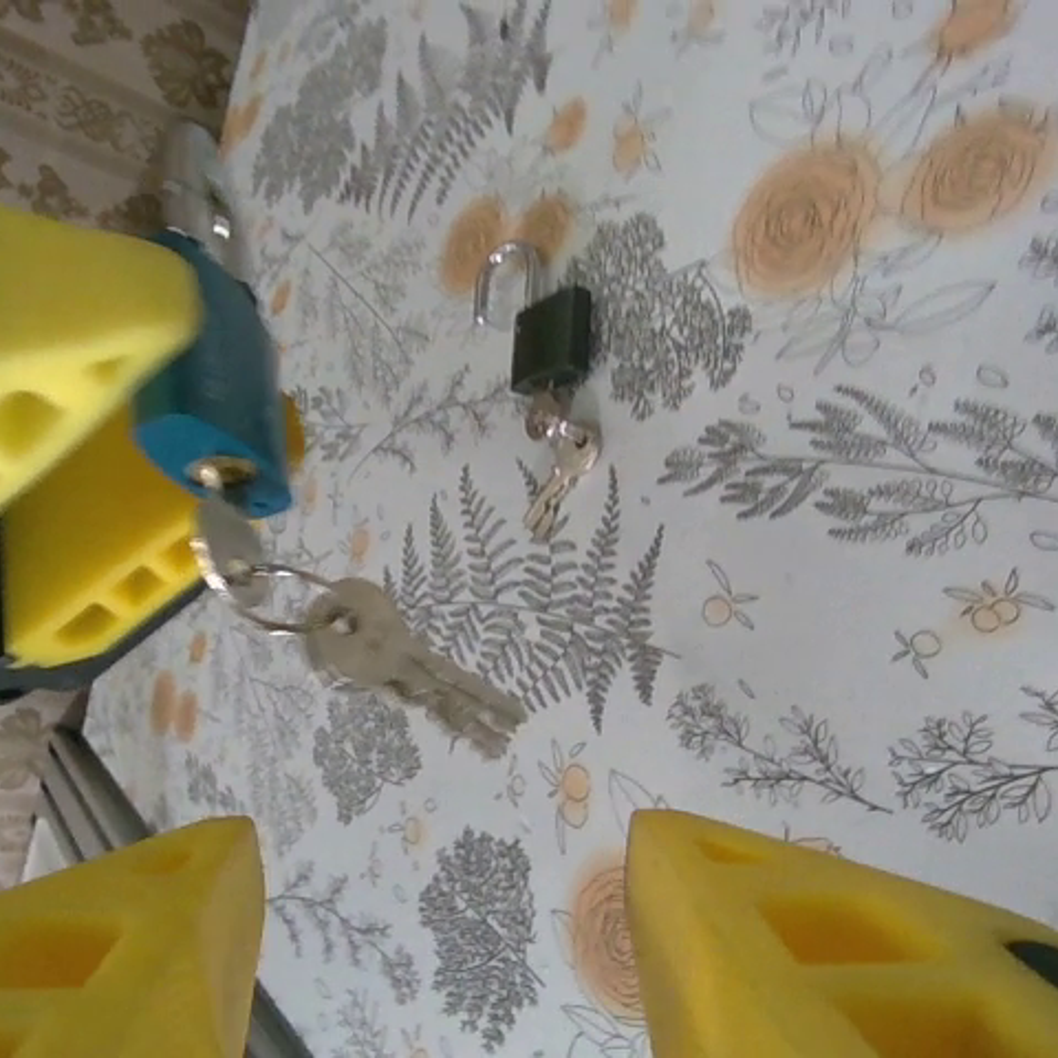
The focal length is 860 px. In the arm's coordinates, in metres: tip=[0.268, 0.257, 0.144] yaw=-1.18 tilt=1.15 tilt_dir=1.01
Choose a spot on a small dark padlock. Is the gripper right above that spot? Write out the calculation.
Small dark padlock: at (549, 342)
Where the gripper would land: (971, 856)
Gap right in the picture ≈ -0.081 m
Gap up in the picture ≈ 0.158 m
Picture right, in the arm's axes = (cos(yaw), sin(yaw)) = (cos(-1.18), sin(-1.18)) = (0.381, -0.925)
Picture up, in the arm's axes = (-sin(yaw), cos(yaw)) = (0.925, 0.381)
Move = gap right × picture right + gap up × picture up = -0.081 × (0.381, -0.925) + 0.158 × (0.925, 0.381) = (0.115, 0.135) m
New position = tip + move = (0.268, 0.257) + (0.115, 0.135) = (0.383, 0.392) m
Length of the move = √(0.115² + 0.135²) = 0.177 m
Lined up (within 0.02 m)? 0.177 ≥ 0.02, so no
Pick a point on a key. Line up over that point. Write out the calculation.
Key: at (225, 532)
Where the gripper would land: (971, 856)
Gap right in the picture ≈ -0.039 m
Gap up in the picture ≈ 0.048 m
Picture right, in the arm's axes = (cos(yaw), sin(yaw)) = (cos(-1.18), sin(-1.18)) = (0.381, -0.925)
Picture up, in the arm's axes = (-sin(yaw), cos(yaw)) = (0.925, 0.381)
Move = gap right × picture right + gap up × picture up = -0.039 × (0.381, -0.925) + 0.048 × (0.925, 0.381) = (0.030, 0.054) m
New position = tip + move = (0.268, 0.257) + (0.030, 0.054) = (0.298, 0.311) m
Length of the move = √(0.030² + 0.054²) = 0.062 m
Already lined up (within 0.02 m)? 0.062 ≥ 0.02, so no
